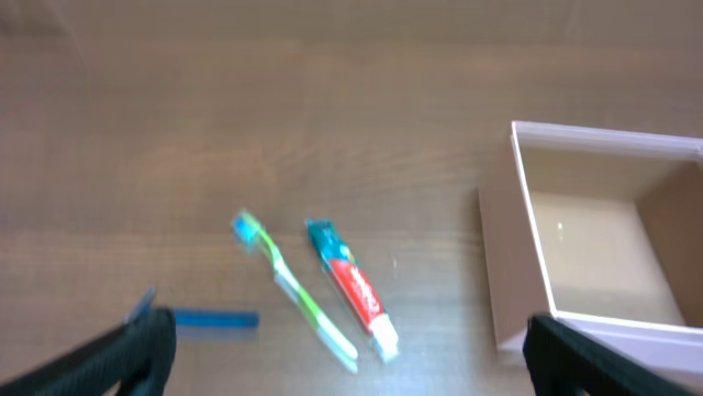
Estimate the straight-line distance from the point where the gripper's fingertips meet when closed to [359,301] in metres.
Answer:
0.234

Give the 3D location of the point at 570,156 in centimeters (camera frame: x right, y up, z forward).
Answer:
(21.9, 4.2, 35.6)

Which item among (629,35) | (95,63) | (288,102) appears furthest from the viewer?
(629,35)

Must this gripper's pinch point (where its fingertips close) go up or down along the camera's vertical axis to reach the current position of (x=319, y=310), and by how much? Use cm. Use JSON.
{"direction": "down", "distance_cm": 6.9}

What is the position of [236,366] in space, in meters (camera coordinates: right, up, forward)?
(-0.099, -0.143, 0.303)

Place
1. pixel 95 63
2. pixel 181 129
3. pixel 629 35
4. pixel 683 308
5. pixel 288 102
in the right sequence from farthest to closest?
pixel 629 35 → pixel 95 63 → pixel 288 102 → pixel 181 129 → pixel 683 308

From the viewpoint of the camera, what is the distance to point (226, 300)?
33.5 centimetres

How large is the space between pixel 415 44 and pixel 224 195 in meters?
0.396

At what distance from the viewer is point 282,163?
43.3 centimetres

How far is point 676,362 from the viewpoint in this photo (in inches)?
11.51

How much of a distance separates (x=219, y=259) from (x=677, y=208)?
0.462 meters

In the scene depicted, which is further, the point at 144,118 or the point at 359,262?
the point at 144,118

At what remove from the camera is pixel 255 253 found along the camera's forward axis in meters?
0.364

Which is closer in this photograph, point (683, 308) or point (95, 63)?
point (683, 308)

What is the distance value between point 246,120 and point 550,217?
0.391 m

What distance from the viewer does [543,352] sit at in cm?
8.6

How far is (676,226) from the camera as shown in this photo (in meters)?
0.353

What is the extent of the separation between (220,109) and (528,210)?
0.400 metres

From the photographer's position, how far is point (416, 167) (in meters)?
0.436

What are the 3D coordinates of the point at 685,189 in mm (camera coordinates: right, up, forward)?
(326, 9, 346)

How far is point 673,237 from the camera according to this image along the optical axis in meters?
0.354

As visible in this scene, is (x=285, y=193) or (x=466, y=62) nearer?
(x=285, y=193)

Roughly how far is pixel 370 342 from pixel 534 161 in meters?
0.244

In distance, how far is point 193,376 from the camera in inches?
11.73

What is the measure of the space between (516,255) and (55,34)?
0.740 metres

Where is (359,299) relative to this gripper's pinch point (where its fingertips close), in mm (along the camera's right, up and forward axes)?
(7, -57, 227)

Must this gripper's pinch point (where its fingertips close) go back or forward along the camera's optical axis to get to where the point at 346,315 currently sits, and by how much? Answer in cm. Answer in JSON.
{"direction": "forward", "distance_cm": 23.6}
